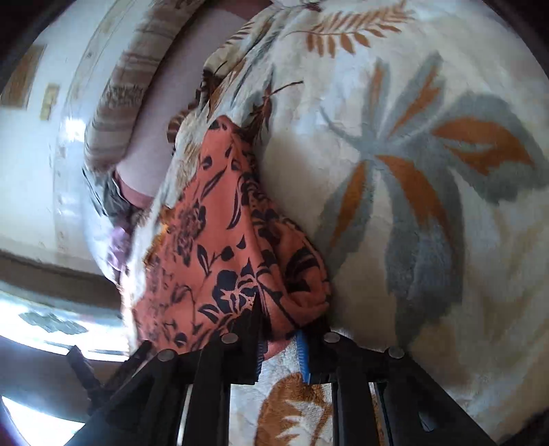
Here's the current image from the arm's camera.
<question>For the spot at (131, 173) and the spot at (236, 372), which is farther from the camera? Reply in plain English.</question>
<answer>The spot at (131, 173), I'd say.</answer>
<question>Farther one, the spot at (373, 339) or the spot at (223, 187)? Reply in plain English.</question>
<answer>It would be the spot at (223, 187).</answer>
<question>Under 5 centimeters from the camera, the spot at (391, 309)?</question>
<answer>No</answer>
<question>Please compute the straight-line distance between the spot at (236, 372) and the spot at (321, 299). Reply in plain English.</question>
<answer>Roughly 5.0 centimeters in a straight line.</answer>
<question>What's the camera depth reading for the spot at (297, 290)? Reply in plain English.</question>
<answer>Roughly 9.8 centimeters from the viewpoint.</answer>
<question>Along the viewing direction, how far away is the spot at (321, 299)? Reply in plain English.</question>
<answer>Approximately 9.4 centimeters.</answer>
